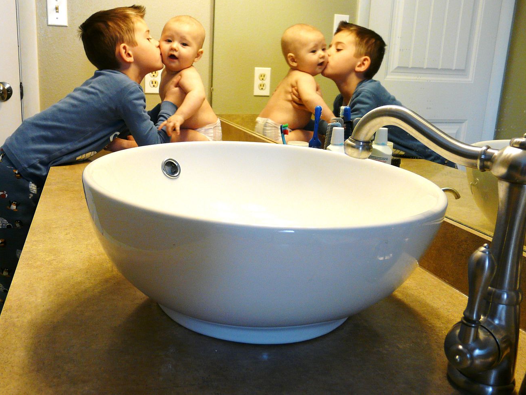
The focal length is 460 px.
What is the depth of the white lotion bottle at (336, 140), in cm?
83.7
